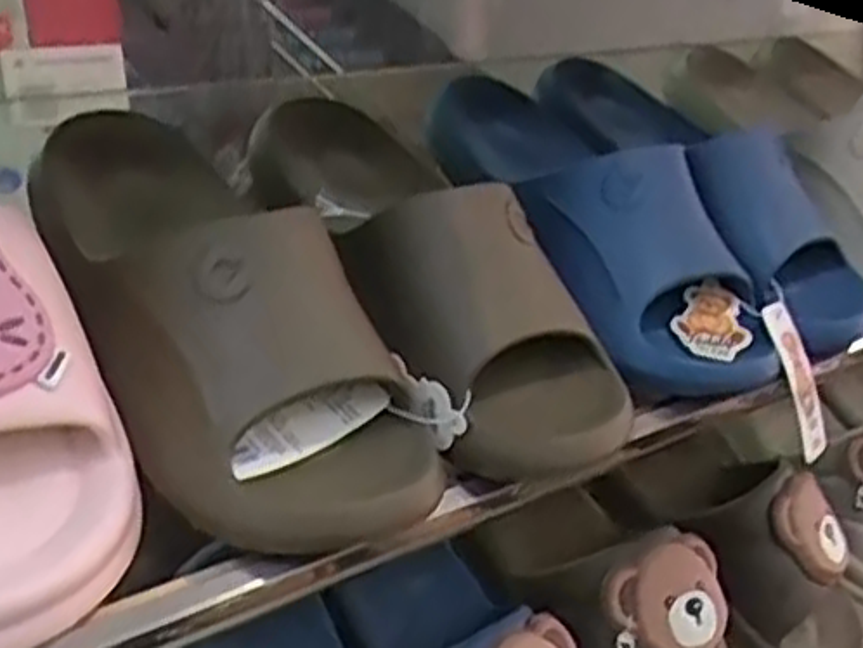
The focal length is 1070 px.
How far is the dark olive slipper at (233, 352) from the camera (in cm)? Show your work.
Edge pixels: (126, 110), (332, 550)
Real size parallel to the image plane ≈ 20.5 cm
Apparent size = √((332 - 126)² + (550 - 110)²) = 486 px
Distance = focal length · real size / apparent size = 1070 · 20.5 / 486 = 45.1 cm
